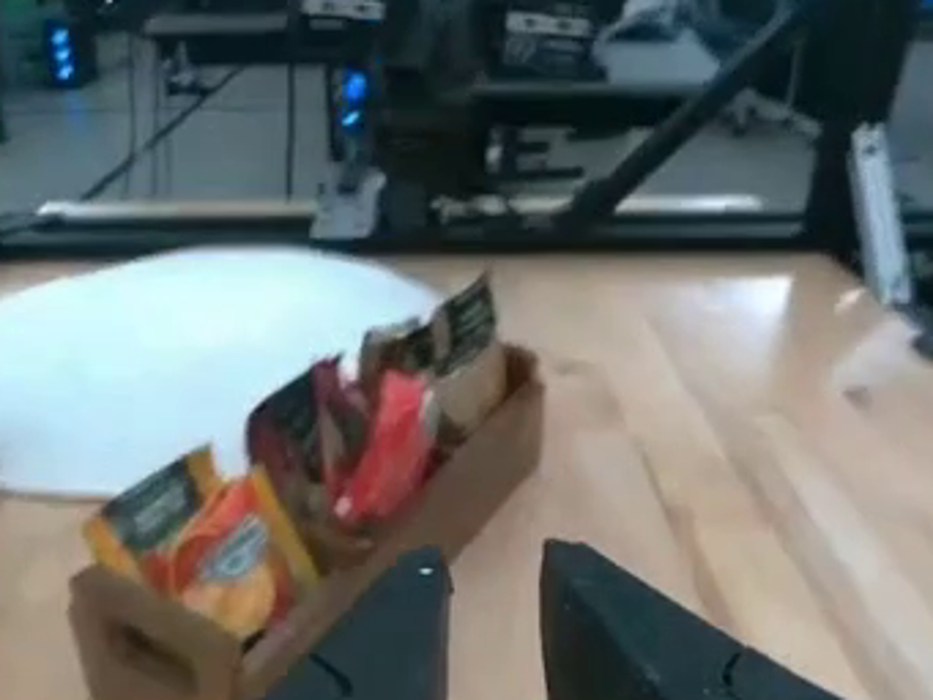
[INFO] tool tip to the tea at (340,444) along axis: 231 millimeters
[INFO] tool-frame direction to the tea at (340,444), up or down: down
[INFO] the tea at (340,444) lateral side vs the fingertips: left
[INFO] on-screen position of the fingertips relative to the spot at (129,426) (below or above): below
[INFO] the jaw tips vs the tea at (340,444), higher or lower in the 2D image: lower
